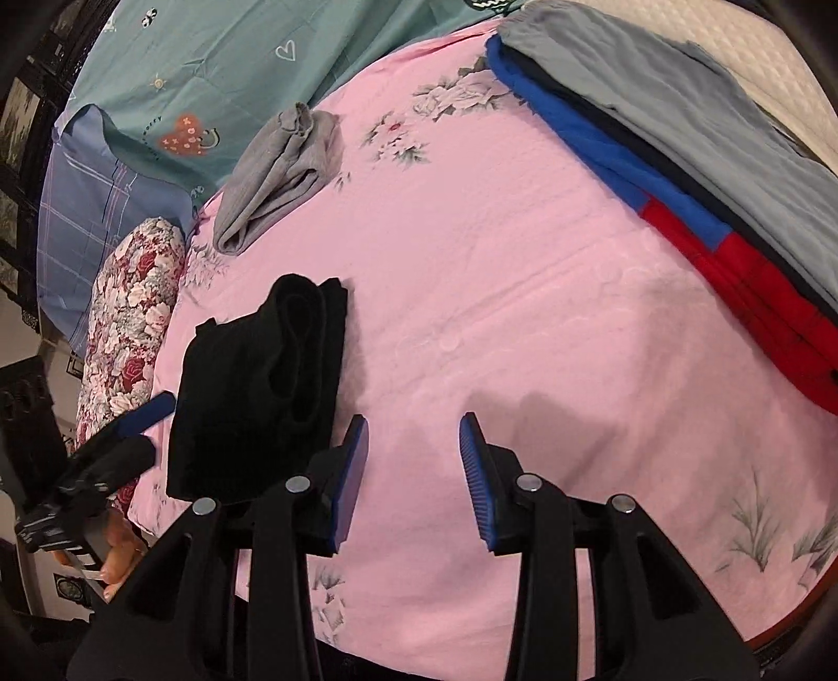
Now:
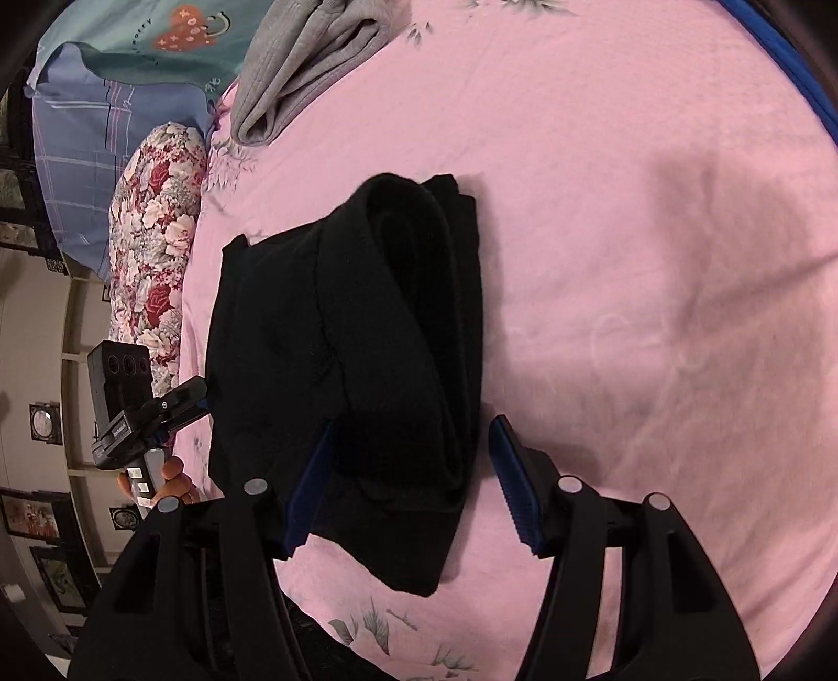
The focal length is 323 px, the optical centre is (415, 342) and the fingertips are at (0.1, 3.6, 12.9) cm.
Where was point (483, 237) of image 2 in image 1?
[349, 311]
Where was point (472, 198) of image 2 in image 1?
[346, 290]
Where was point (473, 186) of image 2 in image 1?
[348, 283]
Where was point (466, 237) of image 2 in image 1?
[335, 309]
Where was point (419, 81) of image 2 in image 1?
[334, 219]
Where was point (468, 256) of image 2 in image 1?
[336, 321]
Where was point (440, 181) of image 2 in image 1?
[330, 281]
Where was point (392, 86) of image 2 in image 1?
[319, 221]
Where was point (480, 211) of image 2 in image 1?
[349, 297]
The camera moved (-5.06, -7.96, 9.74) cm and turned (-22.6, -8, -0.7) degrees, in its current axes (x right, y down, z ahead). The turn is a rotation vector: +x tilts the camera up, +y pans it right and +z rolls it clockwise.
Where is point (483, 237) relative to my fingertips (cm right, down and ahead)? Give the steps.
Same point in image 1: (349, 311)
Lens distortion: small
Corrected for the turn = (349, 311) rotated by (22.6, 8, 0.7) degrees = (391, 171)
Disparity in x = 391 - 483 = -92 px
Pixels from centre = 391 - 415 = -24 px
Depth = (focal length * move right - pixels from centre * move ahead) / disparity = (323 * (-5.06) - (-24) * 9.74) / (-92) = (-1634.38 - (-233.76)) / (-92) = -1400.62 / (-92) = 15.2 cm
Right of the camera ≈ 3.4 cm
Down from the camera ≈ -5.2 cm
From the fingertips = (right, down, depth) - fingertips = (3.4, -5.2, 15.2) - (0.1, 3.6, 12.9) = (3.3, -8.8, 2.3) cm
Is that point where the fingertips would close? no
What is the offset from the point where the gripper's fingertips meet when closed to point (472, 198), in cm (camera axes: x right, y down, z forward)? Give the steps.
Same point in image 1: (346, 290)
Lens distortion: too large to triangulate
Estimated depth ≈ 14.0 cm
Right of the camera ≈ 2.7 cm
Down from the camera ≈ -6.8 cm
From the fingertips = (right, down, depth) - fingertips = (2.7, -6.8, 14.0) - (0.1, 3.6, 12.9) = (2.6, -10.4, 1.1) cm
Is that point where the fingertips would close? no
